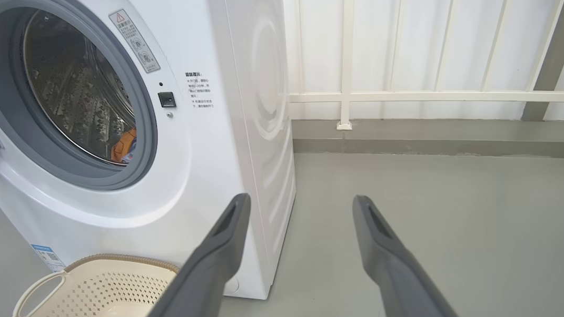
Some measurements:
The estimated depth of the white railing at (346, 97) from the camera is 1.114 m.
In this image, the depth of the point at (60, 228) is roughly 0.541 m.
As the crow flies, the white railing at (346, 97) to the low concrete kerb at (457, 138) is 0.485 m.
Of the two, the point at (471, 119) and the point at (546, 282), the one nearest the camera is the point at (546, 282).
Along the camera's viewing axis, the low concrete kerb at (457, 138) is 1.026 m out.
Taking the point at (127, 170) as the reference, the point at (534, 50) is farther away by 0.480 m.
By my estimate, the point at (245, 65) is 0.393 m from the camera.
